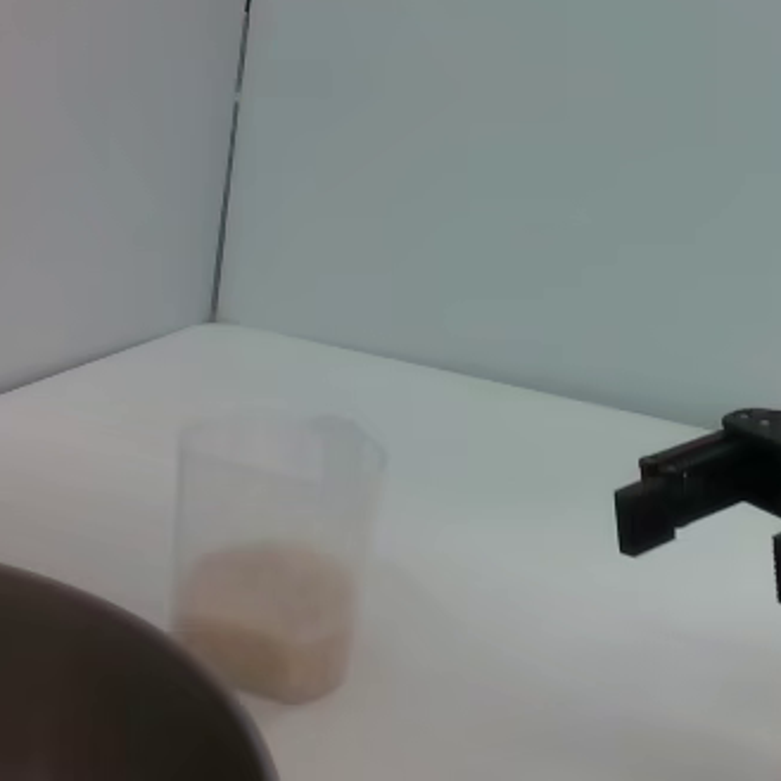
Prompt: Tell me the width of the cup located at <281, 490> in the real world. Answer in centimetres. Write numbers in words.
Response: six centimetres

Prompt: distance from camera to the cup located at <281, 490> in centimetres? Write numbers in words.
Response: forty-six centimetres

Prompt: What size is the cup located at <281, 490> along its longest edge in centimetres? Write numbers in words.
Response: ten centimetres

